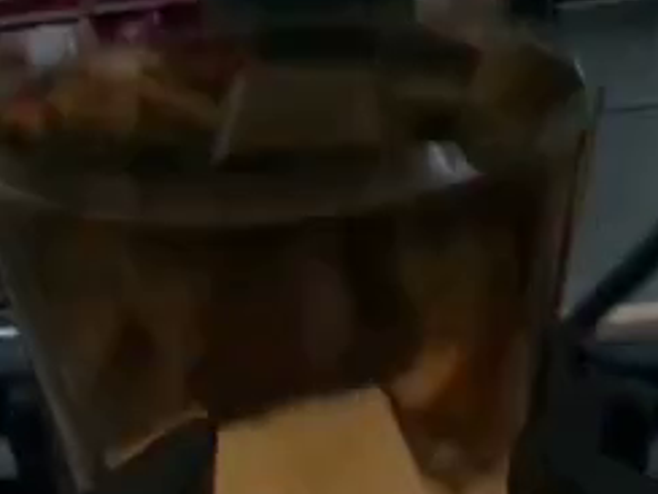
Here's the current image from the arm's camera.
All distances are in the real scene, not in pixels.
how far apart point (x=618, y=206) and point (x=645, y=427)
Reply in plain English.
Just about 344.7 centimeters.
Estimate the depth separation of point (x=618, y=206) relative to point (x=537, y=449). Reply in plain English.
Looks like 336.8 centimeters.
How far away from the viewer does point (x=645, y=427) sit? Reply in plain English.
Depth: 19.1 centimeters.
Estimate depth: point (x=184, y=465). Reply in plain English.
9.0 centimeters, roughly.
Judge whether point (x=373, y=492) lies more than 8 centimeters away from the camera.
yes
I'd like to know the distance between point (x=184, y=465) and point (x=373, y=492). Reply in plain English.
Around 4.3 centimeters.
